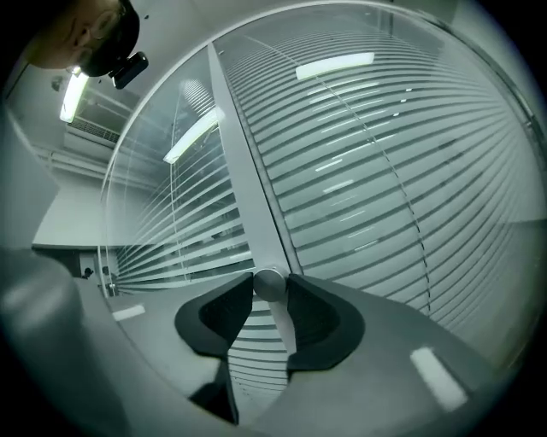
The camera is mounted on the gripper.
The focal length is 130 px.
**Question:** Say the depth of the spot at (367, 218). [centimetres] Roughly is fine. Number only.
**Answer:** 11

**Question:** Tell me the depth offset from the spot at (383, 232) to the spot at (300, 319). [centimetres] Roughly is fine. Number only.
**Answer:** -3

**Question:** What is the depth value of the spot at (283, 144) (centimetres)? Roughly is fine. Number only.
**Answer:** 15

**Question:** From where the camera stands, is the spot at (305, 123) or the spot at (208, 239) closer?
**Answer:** spot at (305, 123)

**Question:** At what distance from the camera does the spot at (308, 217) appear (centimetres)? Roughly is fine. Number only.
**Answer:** 13

